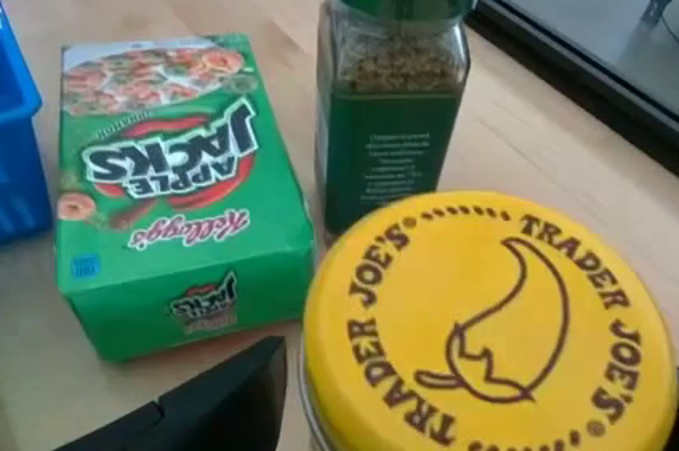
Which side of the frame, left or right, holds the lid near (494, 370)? Right
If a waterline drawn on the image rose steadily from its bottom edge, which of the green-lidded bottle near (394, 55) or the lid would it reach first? The lid
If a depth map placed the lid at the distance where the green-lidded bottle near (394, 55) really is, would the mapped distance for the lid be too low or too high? Too high
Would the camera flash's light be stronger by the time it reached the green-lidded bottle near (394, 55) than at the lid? No
